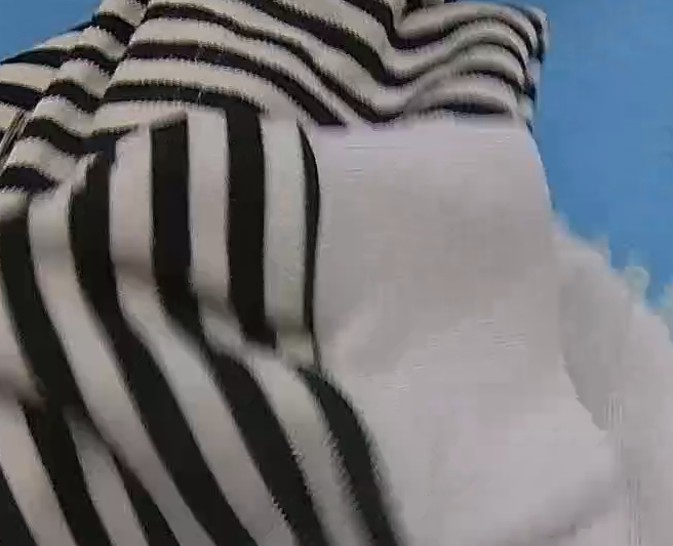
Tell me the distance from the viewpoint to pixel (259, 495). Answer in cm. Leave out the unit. 13.6
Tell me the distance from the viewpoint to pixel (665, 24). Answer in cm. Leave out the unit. 34.8
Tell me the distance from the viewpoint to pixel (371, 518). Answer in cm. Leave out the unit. 13.7
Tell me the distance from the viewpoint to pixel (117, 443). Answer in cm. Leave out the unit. 13.4
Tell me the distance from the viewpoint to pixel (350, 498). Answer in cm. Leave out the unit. 13.7
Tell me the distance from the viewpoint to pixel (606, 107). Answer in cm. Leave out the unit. 29.0
